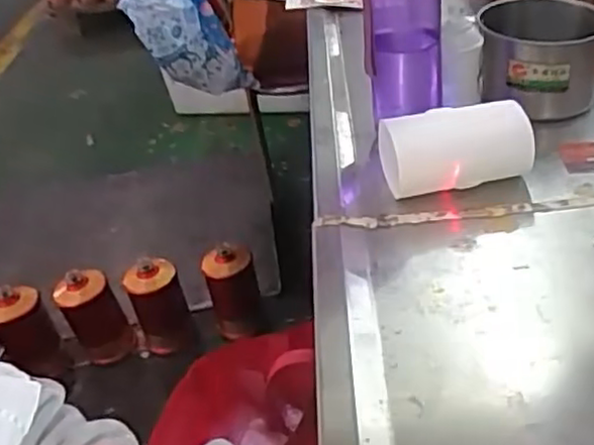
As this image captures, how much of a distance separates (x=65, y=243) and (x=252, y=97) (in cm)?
60.1

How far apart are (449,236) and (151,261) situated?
788mm

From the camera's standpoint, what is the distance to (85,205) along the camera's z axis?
184.9 cm

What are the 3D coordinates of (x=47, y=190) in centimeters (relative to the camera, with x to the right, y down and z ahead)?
(-65.8, -9.0, 200.0)

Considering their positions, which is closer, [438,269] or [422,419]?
[422,419]

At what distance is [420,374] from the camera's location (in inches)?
17.38

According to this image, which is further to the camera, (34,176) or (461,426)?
(34,176)

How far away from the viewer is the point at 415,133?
1.944 feet

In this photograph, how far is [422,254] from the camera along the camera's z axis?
55.2cm

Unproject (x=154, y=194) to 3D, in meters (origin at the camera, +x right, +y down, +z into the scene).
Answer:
(-0.351, -0.074, 1.828)

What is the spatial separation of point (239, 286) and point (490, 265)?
0.781 meters

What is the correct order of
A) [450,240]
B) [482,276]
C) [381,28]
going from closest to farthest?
[482,276] → [450,240] → [381,28]

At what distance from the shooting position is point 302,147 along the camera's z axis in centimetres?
195.8

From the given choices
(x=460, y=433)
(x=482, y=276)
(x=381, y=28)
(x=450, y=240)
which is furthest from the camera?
(x=381, y=28)

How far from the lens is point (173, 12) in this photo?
1.304 m

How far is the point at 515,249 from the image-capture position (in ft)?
1.755

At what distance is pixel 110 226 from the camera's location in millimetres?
1763

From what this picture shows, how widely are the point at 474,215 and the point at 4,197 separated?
5.762 feet

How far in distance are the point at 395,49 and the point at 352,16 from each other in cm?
42.3

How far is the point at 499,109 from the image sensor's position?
1.961ft

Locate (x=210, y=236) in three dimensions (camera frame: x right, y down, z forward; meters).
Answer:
(-0.188, 0.031, 1.617)

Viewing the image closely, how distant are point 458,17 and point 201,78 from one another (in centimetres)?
85.7

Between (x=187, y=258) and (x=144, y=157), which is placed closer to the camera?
(x=187, y=258)
